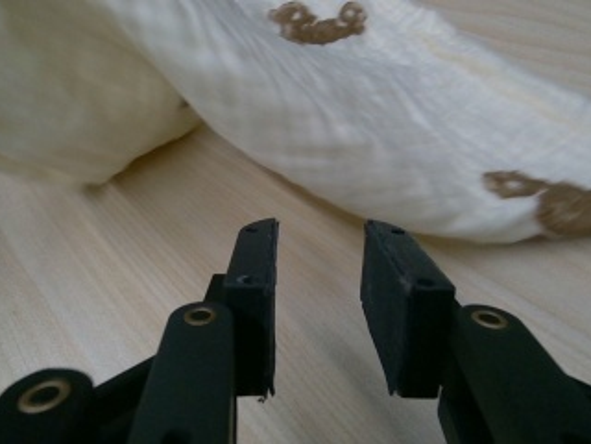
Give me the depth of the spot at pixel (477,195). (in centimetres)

15.5

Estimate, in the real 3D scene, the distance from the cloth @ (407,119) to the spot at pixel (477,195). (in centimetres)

4.8

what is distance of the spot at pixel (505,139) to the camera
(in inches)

6.8

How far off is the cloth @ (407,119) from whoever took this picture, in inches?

7.1

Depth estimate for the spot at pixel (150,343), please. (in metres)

0.140

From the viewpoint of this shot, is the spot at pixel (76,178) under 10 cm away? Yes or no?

No.

